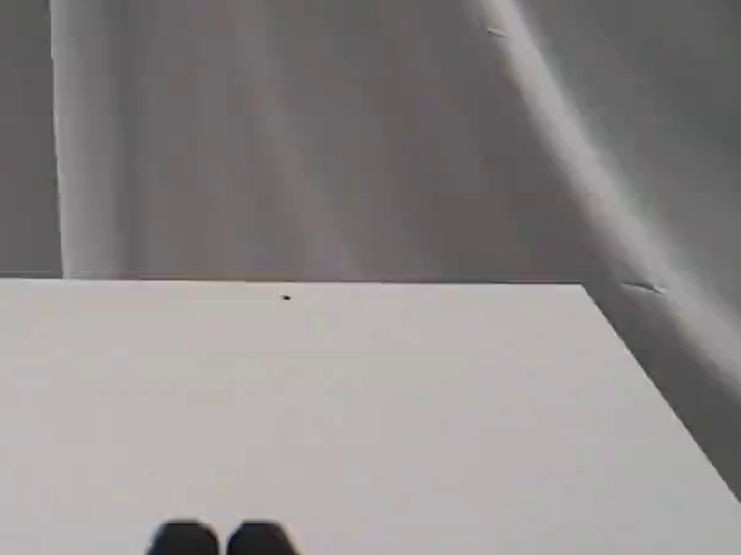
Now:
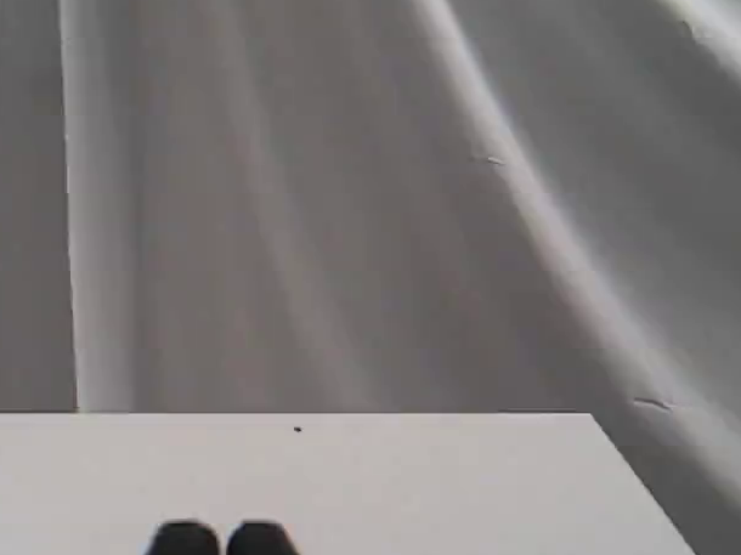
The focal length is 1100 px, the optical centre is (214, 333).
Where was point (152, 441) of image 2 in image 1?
[140, 307]
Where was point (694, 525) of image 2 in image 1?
[676, 407]
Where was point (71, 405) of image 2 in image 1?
[56, 268]
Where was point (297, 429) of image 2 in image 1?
[285, 298]
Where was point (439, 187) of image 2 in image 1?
[438, 60]
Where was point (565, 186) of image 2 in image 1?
[568, 61]
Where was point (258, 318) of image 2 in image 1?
[249, 193]
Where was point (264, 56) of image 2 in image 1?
out of view
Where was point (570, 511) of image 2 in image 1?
[562, 382]
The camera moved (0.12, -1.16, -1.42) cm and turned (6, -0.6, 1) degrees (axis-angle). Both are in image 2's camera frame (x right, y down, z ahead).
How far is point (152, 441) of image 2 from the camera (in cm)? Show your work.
Match in image 1: (140, 307)
Lens distortion: small
Corrected for the turn = (140, 307) rotated by (-6, 0.6, -1) degrees = (152, 424)
Parallax in y = 424 - 441 = -17 px
Pixels from centre = 424 - 333 = 91 px
Depth = (focal length · move down - pixels from centre · move ahead) / parallax = (1100 · (-1.16) - 91 · (-1.42)) / (-17) = (-1276 - (-129.22)) / (-17) = -1146.78 / (-17) = 67.5 cm
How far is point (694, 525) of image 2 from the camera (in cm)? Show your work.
Match in image 1: (676, 407)
Lens distortion: small
Corrected for the turn = (676, 407) rotated by (-6, 0.6, -1) degrees = (698, 516)
Parallax in y = 516 - 525 = -9 px, too small to triangulate
Estimated depth ≈ 156.0 cm
